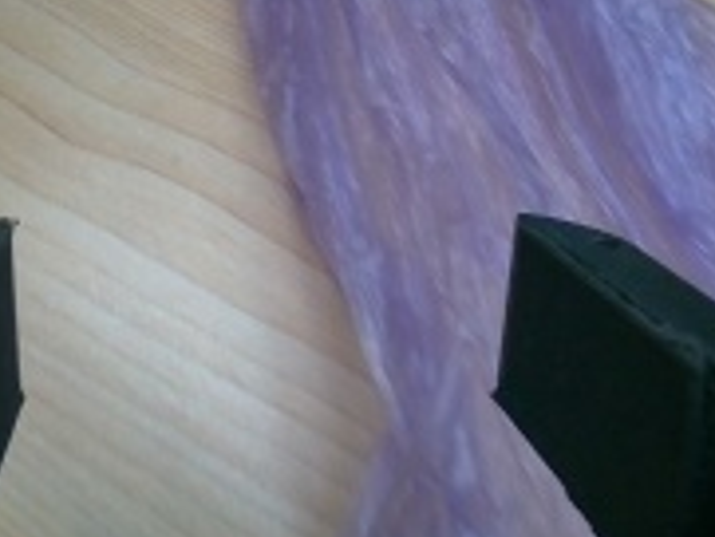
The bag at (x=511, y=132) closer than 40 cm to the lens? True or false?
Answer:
True.
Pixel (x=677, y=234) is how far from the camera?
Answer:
Approx. 21.4 cm.
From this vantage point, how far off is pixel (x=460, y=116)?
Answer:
Approx. 21.1 cm.
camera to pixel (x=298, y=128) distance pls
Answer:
Approx. 19.9 cm.
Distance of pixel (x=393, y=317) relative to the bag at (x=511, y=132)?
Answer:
Approx. 6.2 cm.
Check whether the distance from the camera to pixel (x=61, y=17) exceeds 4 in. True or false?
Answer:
True.
